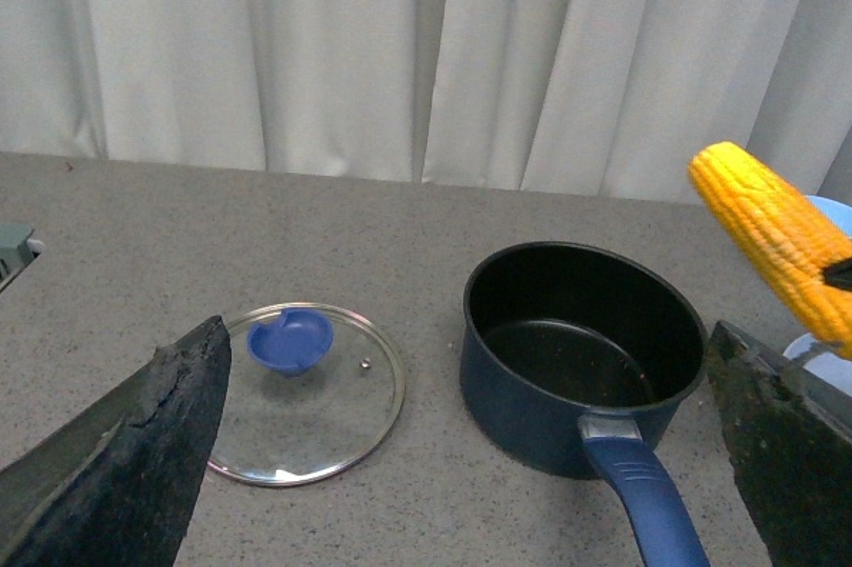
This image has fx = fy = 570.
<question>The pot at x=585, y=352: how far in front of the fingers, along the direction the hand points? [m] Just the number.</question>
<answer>0.287</answer>
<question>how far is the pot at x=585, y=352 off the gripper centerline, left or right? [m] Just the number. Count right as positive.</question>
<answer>+0.137</answer>
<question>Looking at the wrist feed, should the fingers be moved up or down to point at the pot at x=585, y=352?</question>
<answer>down</answer>
